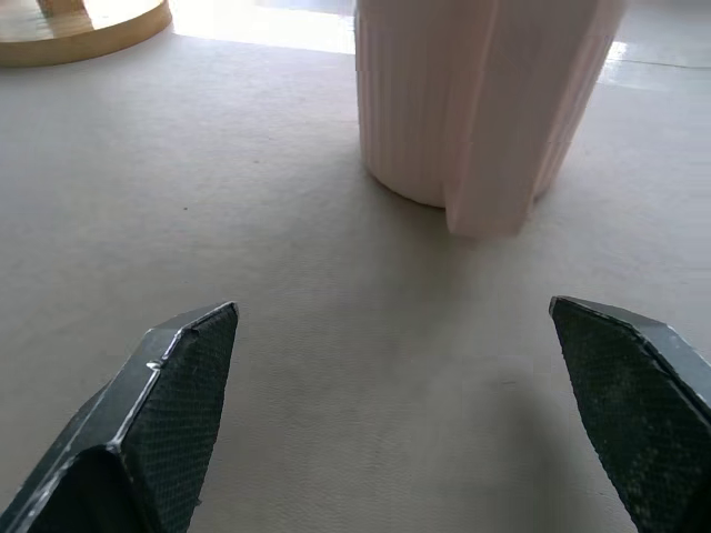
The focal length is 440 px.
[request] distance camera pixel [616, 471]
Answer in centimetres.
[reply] approx. 7.4 cm
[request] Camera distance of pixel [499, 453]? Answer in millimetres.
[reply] approx. 94 mm
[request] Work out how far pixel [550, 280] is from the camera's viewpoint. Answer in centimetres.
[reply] approx. 12.8 cm
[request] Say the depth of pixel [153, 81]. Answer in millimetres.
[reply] approx. 220 mm
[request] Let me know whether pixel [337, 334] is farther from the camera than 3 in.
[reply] yes
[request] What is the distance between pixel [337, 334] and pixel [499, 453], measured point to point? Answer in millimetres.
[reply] approx. 48 mm
